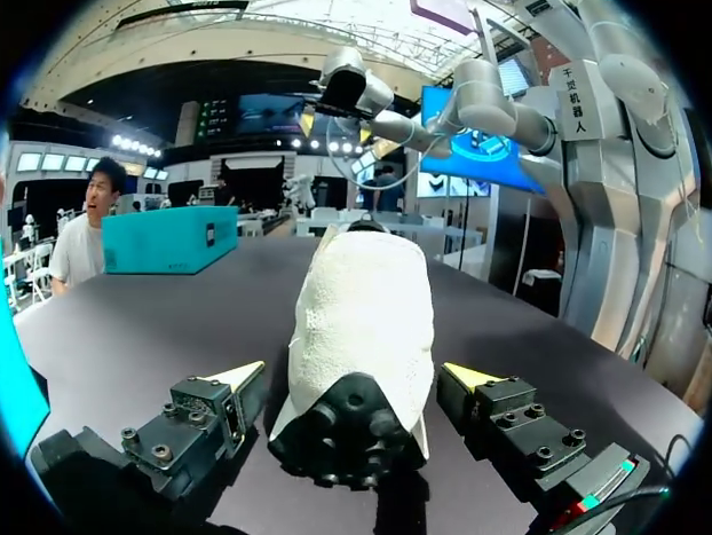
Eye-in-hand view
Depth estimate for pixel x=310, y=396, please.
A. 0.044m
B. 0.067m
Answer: B. 0.067m
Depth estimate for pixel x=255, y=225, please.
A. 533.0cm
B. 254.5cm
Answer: B. 254.5cm
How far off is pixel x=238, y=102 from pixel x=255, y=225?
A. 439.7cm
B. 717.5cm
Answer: A. 439.7cm
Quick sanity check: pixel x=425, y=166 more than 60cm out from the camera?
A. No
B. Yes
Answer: B. Yes
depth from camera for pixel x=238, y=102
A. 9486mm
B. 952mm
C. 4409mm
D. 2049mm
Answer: C. 4409mm
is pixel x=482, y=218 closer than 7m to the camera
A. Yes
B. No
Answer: A. Yes
